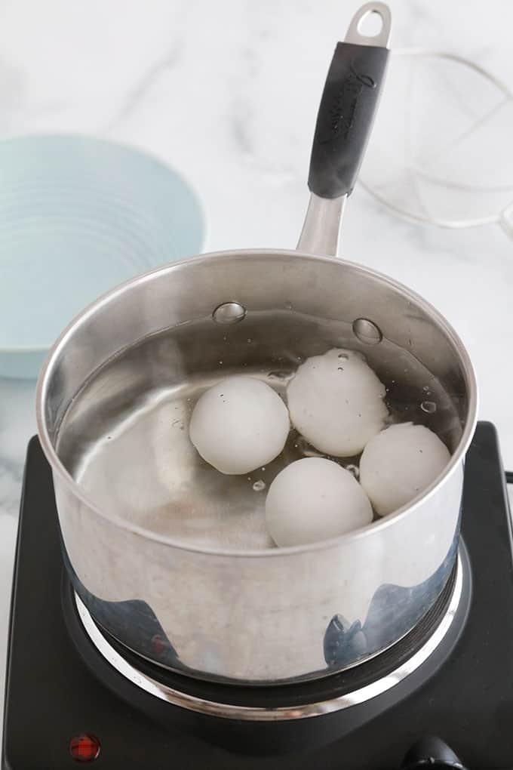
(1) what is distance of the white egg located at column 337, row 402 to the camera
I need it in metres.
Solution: 0.72 metres, roughly.
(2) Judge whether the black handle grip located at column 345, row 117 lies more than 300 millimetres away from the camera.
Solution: yep
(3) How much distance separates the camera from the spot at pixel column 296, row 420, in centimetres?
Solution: 72 centimetres from the camera.
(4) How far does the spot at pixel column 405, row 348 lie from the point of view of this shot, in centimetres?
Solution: Its depth is about 70 centimetres.
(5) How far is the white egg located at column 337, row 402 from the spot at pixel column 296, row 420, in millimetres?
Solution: 22 millimetres
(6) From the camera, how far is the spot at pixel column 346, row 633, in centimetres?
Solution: Maybe 60 centimetres.
